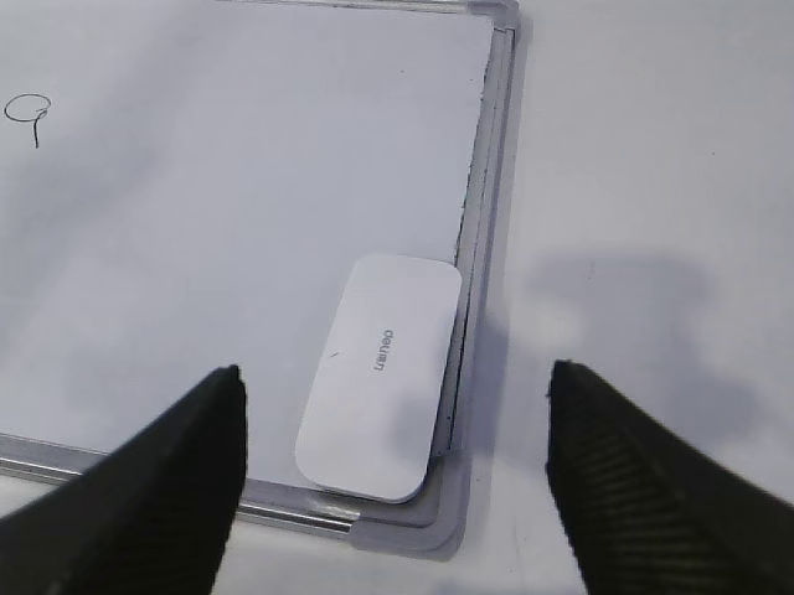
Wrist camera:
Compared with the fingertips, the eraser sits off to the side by 0.5 cm to the left.
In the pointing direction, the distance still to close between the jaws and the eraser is 17.4 cm.
